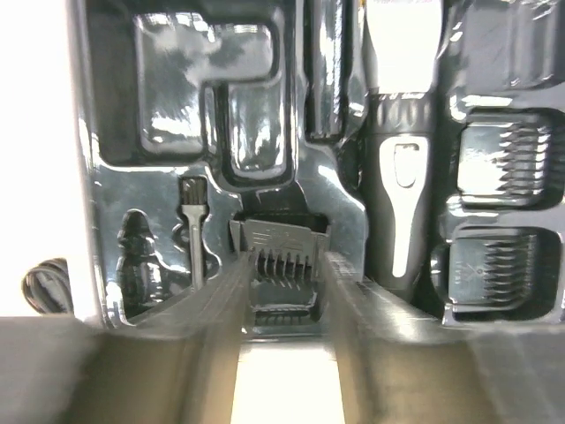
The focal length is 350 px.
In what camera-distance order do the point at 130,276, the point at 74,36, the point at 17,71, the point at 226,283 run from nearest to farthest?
the point at 226,283
the point at 74,36
the point at 130,276
the point at 17,71

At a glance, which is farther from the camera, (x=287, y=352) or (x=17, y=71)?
(x=17, y=71)

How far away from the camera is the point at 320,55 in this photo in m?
0.166

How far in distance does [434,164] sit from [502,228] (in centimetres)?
5.0

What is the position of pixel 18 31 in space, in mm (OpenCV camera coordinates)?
(-166, -114, 211)

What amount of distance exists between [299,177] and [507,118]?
0.362 feet

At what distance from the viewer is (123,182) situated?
6.91 inches

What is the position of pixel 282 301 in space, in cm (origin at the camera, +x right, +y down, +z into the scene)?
(-0.4, 4.6, 19.0)

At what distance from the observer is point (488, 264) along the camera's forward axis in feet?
0.621

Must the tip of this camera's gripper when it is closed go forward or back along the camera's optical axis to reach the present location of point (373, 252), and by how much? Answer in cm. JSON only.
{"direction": "forward", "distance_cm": 4.2}

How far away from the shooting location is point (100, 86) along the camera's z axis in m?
0.174

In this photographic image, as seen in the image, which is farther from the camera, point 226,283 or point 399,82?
point 399,82

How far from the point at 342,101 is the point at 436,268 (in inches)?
4.17

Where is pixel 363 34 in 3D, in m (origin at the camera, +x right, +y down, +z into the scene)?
(0.037, -0.092, 0.174)

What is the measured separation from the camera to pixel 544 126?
0.580 feet

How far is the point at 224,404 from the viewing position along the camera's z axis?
0.069 metres

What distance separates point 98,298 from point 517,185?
0.229 m

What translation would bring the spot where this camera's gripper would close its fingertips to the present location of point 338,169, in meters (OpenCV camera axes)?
(0.027, -0.043, 0.029)

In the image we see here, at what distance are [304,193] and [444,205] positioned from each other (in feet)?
0.243

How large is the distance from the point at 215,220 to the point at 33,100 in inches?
5.94

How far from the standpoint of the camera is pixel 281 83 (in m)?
0.202

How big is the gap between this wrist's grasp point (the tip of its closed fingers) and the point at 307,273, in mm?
35

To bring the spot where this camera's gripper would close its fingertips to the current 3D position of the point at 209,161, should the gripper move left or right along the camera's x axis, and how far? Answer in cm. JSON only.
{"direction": "left", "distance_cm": 4.0}

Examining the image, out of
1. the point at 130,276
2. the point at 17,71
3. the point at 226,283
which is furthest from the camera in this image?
the point at 17,71

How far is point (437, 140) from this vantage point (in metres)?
0.182

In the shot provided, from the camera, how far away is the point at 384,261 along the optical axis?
0.191m

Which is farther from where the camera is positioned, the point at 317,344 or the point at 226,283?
the point at 317,344
